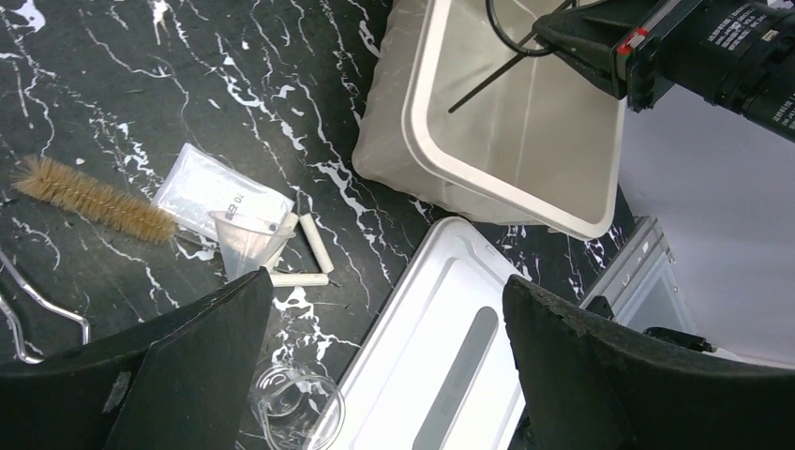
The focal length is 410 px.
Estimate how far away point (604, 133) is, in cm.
36.7
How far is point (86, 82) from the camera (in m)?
0.282
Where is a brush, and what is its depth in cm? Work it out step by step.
Pixel: (94, 197)
Edge pixels: (89, 219), (104, 183)
Span in the image = √((104 - 89)² + (219 - 183)²) = 39 px
Physical span ≈ 2.6 cm
Depth = focal length · physical span / span in the image = 410 · 2.6 / 39 = 27.3 cm
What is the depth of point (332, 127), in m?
0.376
